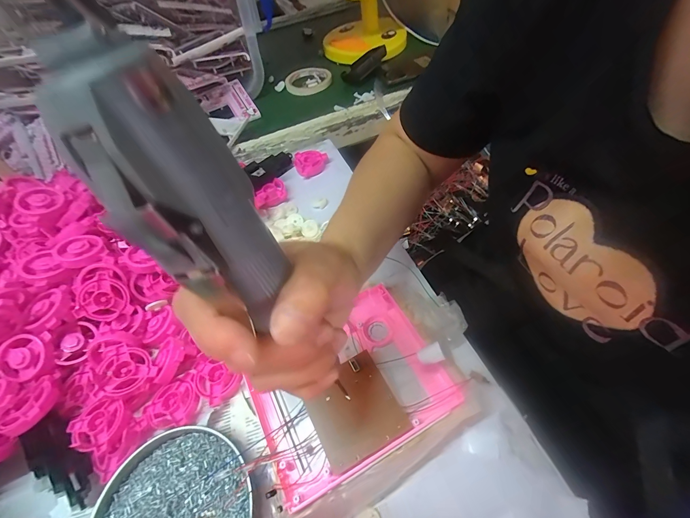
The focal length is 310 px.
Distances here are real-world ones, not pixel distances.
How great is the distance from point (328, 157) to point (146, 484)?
46.7 centimetres

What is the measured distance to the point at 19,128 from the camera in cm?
52.1

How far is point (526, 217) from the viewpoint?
0.250 m

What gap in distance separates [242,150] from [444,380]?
1.567ft

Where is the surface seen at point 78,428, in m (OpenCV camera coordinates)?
(-0.255, 0.162, 0.301)

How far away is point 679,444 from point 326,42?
88.8 cm

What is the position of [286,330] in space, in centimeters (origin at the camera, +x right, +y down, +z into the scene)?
(-2.4, 2.9, 12.9)

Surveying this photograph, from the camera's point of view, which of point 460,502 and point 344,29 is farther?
point 344,29

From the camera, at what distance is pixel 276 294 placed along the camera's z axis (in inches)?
5.47

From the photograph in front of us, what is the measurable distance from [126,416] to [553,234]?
1.358 ft

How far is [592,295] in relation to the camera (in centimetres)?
20.7

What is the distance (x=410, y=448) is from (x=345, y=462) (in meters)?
0.053

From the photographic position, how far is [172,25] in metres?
0.622

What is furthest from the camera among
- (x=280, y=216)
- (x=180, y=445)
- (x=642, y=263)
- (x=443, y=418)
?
(x=280, y=216)

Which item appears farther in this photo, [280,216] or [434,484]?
[280,216]

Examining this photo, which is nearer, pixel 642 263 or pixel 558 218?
pixel 642 263

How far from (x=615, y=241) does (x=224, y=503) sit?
35.3cm

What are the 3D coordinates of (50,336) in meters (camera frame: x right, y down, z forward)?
(-0.311, 0.082, 0.331)

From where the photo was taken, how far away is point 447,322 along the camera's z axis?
0.314 meters

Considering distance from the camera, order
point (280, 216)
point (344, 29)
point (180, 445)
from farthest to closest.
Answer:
point (344, 29) > point (280, 216) > point (180, 445)

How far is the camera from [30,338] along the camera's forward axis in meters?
0.328

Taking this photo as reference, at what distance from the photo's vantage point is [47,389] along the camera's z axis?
1.023 ft

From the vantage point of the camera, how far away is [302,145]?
547 mm
